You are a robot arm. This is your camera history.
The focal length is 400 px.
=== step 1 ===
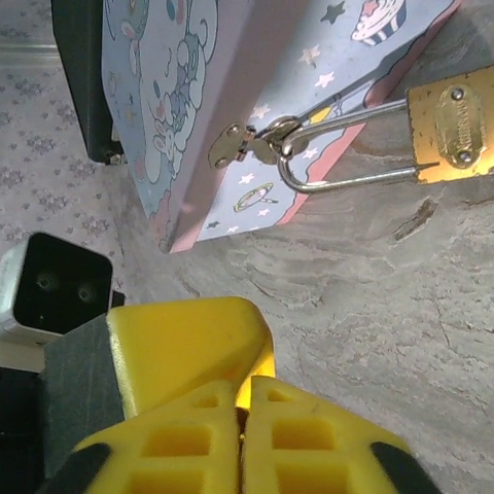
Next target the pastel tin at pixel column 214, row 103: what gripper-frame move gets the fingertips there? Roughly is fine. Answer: Left by 1 cm, then up by 6 cm, then forward by 7 cm
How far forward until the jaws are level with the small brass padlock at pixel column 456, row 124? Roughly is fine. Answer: 5 cm
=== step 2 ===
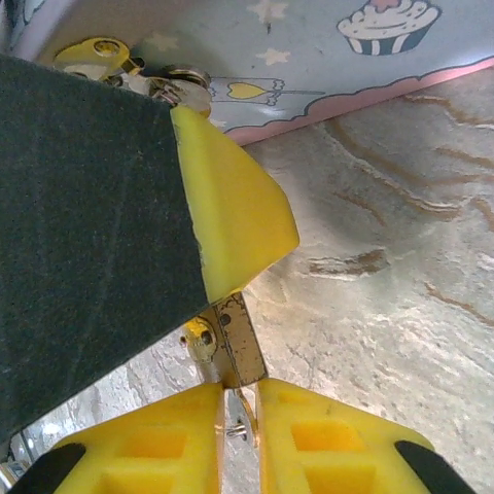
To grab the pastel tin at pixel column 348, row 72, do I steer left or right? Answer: Right
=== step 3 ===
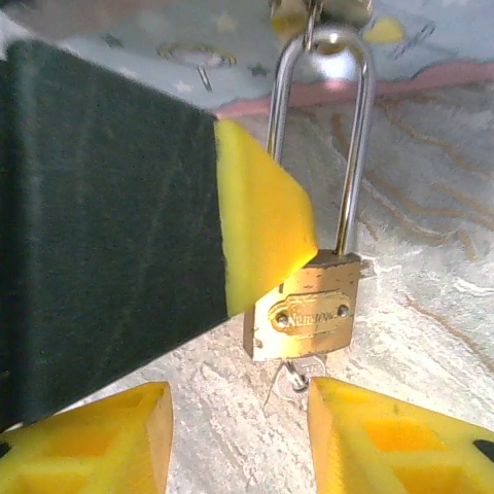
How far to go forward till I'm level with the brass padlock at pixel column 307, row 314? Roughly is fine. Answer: 1 cm
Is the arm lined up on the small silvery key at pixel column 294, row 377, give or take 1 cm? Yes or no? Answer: No
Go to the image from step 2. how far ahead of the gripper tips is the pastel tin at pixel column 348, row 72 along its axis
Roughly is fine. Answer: 3 cm
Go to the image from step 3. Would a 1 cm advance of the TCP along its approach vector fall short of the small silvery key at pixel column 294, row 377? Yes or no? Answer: Yes
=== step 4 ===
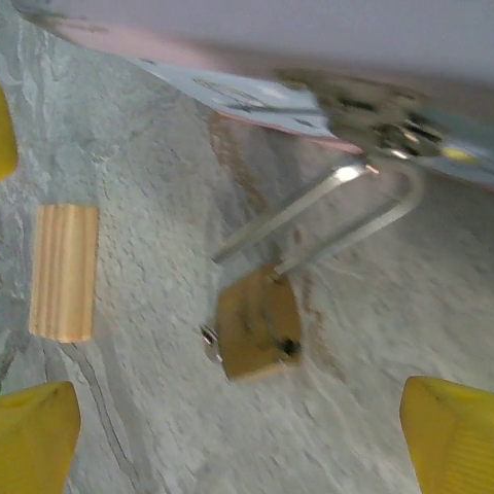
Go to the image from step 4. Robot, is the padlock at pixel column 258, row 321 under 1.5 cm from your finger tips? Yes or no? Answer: No
